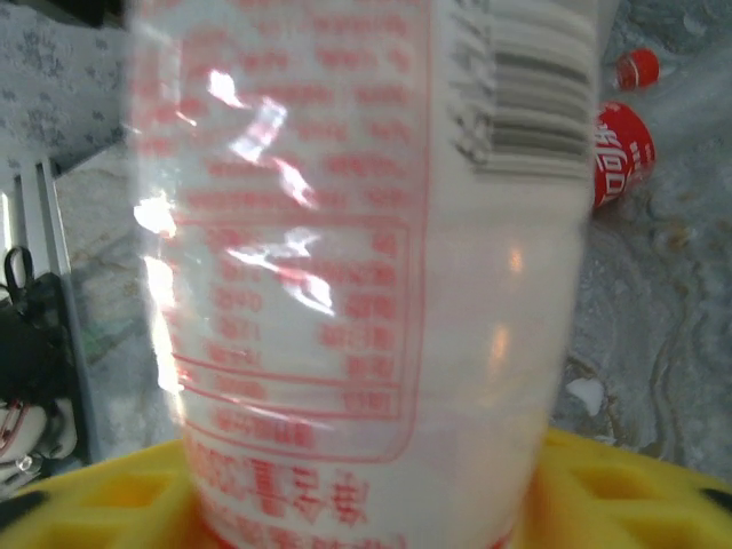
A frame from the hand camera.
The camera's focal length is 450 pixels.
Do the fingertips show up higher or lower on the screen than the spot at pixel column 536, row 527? Higher.
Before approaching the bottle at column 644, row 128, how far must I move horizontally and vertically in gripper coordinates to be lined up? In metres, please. Right 0.174m, up 0.037m.
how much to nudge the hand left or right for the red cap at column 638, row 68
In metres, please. Right 0.201m.
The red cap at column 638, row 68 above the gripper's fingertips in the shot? Yes.
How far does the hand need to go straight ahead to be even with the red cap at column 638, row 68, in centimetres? 29.2cm.
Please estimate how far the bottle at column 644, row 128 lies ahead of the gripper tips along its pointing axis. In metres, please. 0.220m.
